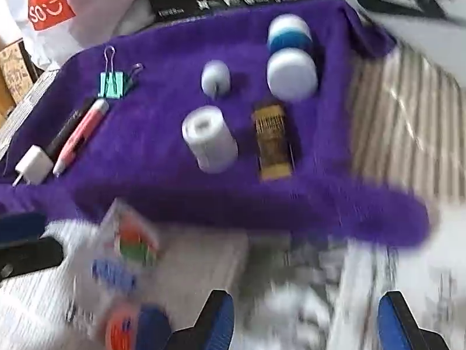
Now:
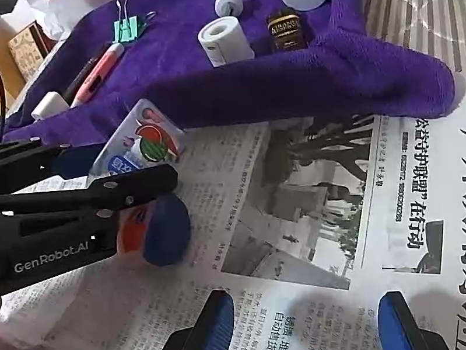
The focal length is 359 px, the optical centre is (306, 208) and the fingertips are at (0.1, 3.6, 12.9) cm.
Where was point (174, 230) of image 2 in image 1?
[158, 338]
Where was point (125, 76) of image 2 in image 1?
[108, 143]
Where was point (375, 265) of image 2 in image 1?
out of view
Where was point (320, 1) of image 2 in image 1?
[307, 93]
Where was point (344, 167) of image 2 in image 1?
[315, 292]
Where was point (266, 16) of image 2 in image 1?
[252, 99]
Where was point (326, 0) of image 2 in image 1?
[314, 93]
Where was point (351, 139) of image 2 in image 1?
[325, 263]
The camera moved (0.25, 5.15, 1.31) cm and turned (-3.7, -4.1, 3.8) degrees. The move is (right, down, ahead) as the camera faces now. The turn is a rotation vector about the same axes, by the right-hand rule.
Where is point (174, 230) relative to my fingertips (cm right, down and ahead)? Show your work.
Same point in image 1: (158, 338)
Lens distortion: too large to triangulate
Estimated depth ≈ 16.4 cm
Right of the camera ≈ -6.3 cm
Down from the camera ≈ 1.1 cm
From the fingertips = (right, down, depth) - fingertips = (-6.3, 1.1, 16.4) - (0.1, 3.6, 12.9) = (-6.4, -2.5, 3.5) cm
If I closed now, would that point be between the fingertips? no
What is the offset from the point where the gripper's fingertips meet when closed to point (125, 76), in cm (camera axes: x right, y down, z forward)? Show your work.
Same point in image 1: (108, 143)
Lens distortion: too large to triangulate
Estimated depth ≈ 27.3 cm
Right of the camera ≈ -16.0 cm
Down from the camera ≈ -11.6 cm
From the fingertips = (right, down, depth) - fingertips = (-16.0, -11.6, 27.3) - (0.1, 3.6, 12.9) = (-16.1, -15.2, 14.4) cm
If I closed now, would that point be between the fingertips? no
